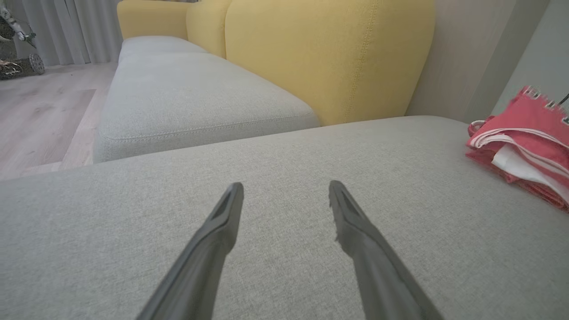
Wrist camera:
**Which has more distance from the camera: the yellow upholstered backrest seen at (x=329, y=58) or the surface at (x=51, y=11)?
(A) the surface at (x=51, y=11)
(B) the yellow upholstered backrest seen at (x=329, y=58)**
(A)

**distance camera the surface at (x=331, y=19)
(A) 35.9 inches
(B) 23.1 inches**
(B)

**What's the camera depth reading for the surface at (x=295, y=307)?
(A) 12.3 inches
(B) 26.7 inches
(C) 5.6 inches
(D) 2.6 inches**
(C)

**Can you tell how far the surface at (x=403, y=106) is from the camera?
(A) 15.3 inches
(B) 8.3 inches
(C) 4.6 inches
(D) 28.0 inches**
(D)

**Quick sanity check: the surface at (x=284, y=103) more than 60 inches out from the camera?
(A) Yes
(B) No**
(B)

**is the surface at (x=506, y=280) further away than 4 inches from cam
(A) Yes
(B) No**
(A)

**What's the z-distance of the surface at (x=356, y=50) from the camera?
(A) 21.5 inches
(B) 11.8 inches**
(A)

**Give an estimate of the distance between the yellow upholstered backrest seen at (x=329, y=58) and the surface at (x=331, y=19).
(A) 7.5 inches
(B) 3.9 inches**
(B)

